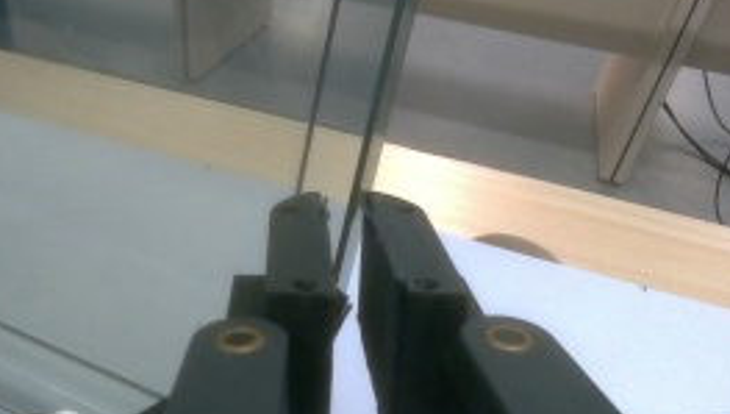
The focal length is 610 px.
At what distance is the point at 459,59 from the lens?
2.125 metres

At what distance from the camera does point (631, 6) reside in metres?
1.389

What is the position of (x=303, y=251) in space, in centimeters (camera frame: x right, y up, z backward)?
(-0.9, -0.6, -8.6)

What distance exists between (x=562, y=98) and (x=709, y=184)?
505 millimetres

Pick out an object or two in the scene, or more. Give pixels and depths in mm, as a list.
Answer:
- lid (45, 148): 153 mm

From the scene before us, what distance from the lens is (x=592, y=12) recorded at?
1.417 meters

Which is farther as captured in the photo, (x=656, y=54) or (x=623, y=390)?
(x=656, y=54)

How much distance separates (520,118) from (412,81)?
13.76 inches

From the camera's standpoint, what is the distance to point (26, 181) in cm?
15.6

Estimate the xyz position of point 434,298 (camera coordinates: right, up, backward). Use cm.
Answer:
(0.8, -1.1, -7.7)

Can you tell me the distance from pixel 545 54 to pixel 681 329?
2151 mm

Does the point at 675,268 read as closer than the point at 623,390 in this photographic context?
No

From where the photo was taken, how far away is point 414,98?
1.858 meters

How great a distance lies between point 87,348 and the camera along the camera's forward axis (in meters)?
0.164

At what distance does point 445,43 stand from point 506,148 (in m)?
0.694

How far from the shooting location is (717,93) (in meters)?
2.064

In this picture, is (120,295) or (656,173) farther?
(656,173)

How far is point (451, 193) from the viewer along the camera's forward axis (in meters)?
0.340
